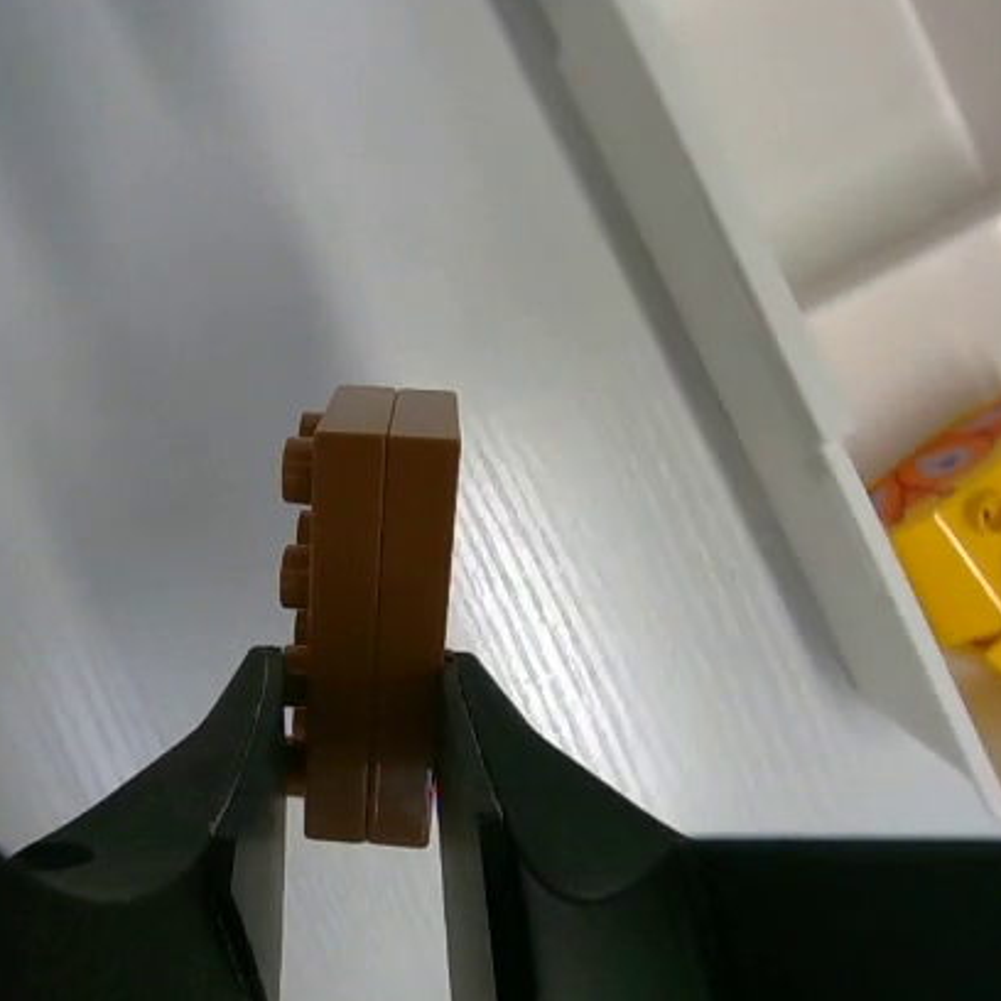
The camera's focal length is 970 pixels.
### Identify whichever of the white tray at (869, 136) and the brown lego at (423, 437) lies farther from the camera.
The white tray.

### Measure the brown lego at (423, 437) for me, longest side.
6.7 centimeters.

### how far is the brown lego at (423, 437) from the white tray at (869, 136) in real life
18.4 centimeters.

